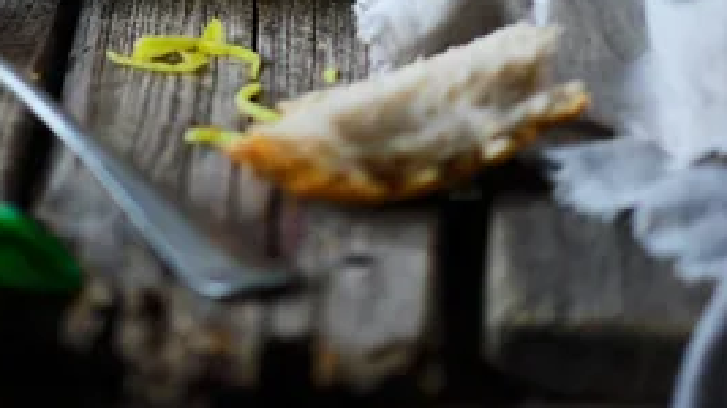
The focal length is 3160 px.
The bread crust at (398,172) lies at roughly 67.2 cm from the camera.
